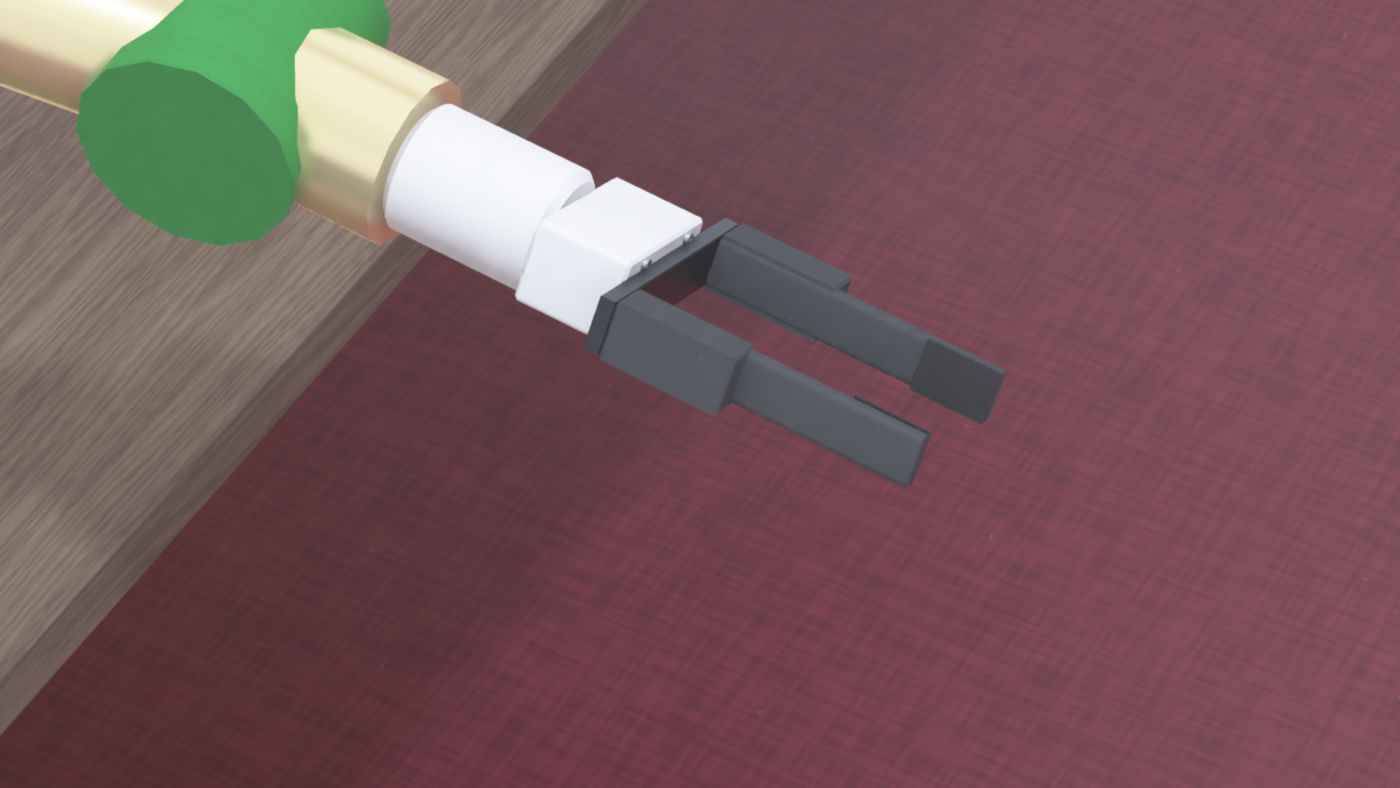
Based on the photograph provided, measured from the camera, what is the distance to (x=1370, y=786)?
2509 mm

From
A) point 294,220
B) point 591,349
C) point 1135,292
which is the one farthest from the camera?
point 1135,292

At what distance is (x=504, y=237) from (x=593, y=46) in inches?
20.83

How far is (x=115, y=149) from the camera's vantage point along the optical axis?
1.469m

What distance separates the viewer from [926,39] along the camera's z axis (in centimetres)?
297.1

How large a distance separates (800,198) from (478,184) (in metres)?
1.428

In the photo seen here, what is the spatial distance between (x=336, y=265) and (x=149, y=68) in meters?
0.399

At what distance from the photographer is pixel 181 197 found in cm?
147.4

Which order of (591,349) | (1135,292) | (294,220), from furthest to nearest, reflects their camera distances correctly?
(1135,292) > (294,220) > (591,349)

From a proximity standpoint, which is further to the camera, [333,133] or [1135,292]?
[1135,292]

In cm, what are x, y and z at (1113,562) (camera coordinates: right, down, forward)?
(24.4, 9.9, 263.3)

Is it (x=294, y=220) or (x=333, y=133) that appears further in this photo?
(x=294, y=220)

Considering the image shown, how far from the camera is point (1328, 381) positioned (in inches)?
107.83

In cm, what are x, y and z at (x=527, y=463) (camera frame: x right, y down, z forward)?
(-10.4, 4.2, 269.5)

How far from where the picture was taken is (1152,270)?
2.811m

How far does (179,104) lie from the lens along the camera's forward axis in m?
1.444

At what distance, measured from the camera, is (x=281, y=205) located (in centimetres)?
146.0

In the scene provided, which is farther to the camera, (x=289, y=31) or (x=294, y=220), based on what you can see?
(x=294, y=220)

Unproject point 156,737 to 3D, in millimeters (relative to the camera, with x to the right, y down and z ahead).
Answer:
(-310, 196, 2543)

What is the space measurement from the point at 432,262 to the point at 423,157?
4.522 ft

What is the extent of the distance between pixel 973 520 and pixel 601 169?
0.387 metres

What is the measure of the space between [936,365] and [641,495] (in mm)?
1230

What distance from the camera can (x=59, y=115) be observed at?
1.900 metres
